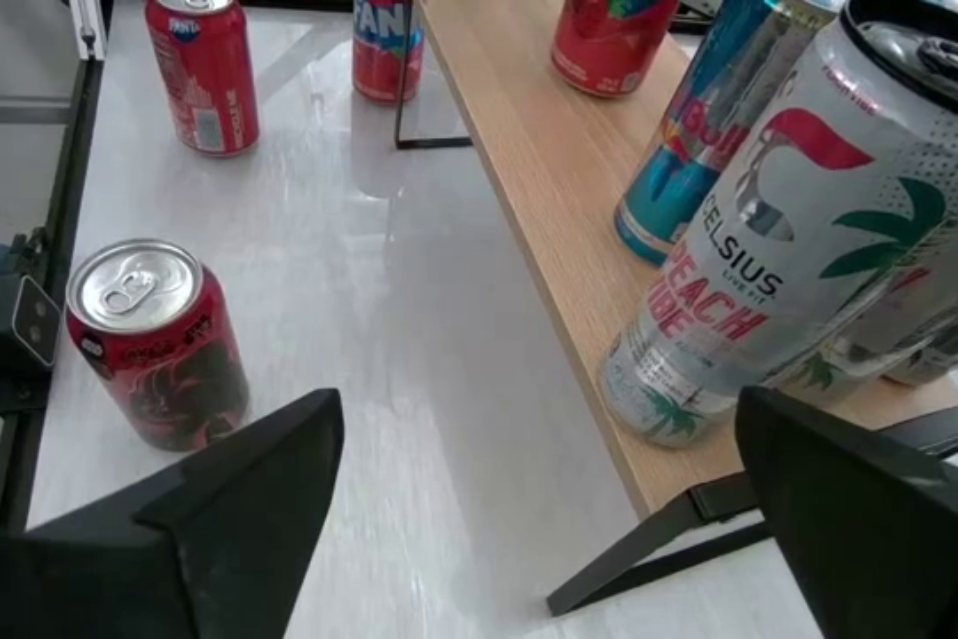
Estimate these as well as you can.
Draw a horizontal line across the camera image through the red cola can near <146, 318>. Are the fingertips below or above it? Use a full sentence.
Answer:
In the camera image, the fingertips are below the red cola can near <146, 318>.
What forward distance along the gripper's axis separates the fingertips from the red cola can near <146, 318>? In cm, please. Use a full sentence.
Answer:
The along-axis distance from the fingertips to the red cola can near <146, 318> works out to 13.6 centimeters.
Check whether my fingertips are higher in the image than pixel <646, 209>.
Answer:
No.
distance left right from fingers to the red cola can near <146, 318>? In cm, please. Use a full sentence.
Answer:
The lateral move that lines the hand up with the red cola can near <146, 318> is 16.2 centimeters to the left.
